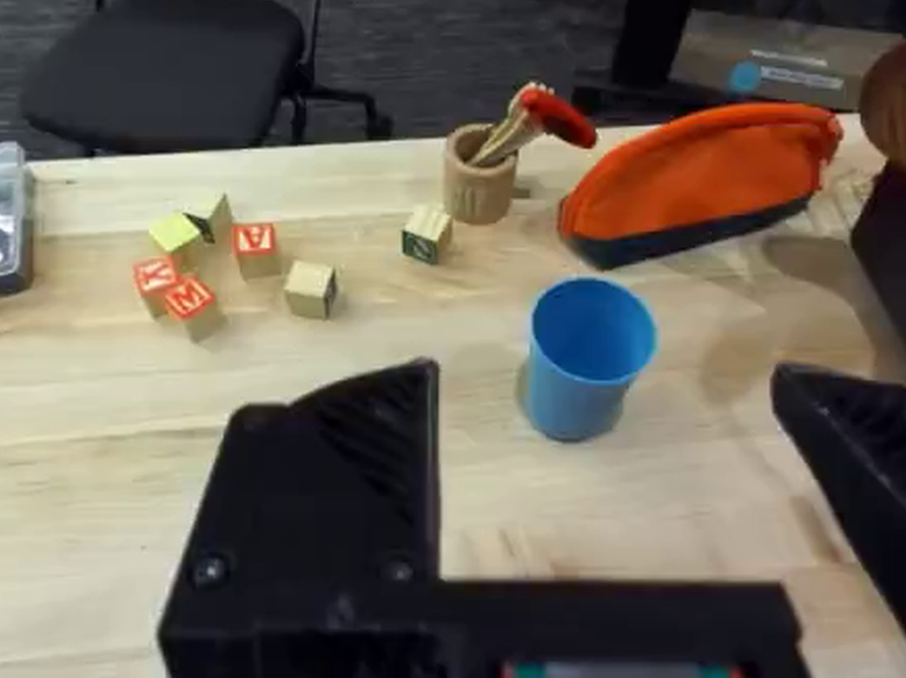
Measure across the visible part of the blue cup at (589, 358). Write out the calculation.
True span: about 11.4 cm
Endpoints: (577, 442), (601, 278)
Span in pixels = sqrt((601 - 577)^2 + (442 - 278)^2) = 166 px
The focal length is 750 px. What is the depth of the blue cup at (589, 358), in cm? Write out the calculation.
Depth = focal length * true span / span in pixels = 750 * 11.4 / 166 = 51.5 cm
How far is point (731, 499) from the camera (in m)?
0.501
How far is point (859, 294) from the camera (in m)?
0.600
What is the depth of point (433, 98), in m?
2.021
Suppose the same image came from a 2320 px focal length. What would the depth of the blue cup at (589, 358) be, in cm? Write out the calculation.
Depth = focal length * true span / span in pixels = 2320 * 11.4 / 166 = 159.3 cm
